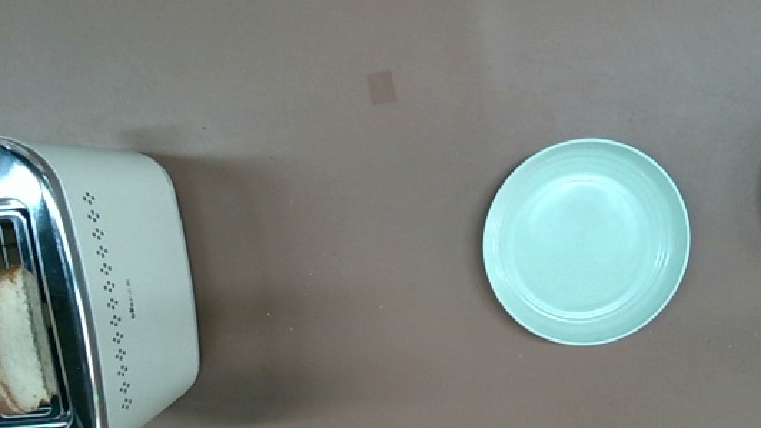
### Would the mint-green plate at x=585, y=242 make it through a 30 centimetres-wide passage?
Yes

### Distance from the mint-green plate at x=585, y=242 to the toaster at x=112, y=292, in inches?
16 inches

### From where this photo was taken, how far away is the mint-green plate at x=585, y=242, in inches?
22 inches

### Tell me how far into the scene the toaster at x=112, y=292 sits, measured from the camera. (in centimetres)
41 centimetres

